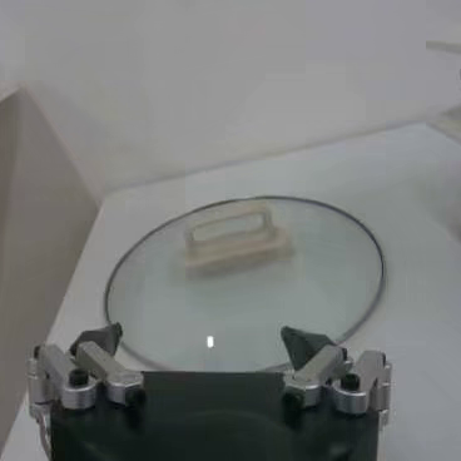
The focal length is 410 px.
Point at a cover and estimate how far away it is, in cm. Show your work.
Position in the image: (243, 278)
Edge pixels: (108, 283), (383, 283)
Apparent size = 383 - 108 = 275 px
Real size: about 28.2 cm
Distance = focal length * real size / apparent size = 410 * 28.2 / 275 = 42.0 cm
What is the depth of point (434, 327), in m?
0.317
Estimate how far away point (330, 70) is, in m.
0.577
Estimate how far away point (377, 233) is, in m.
0.424
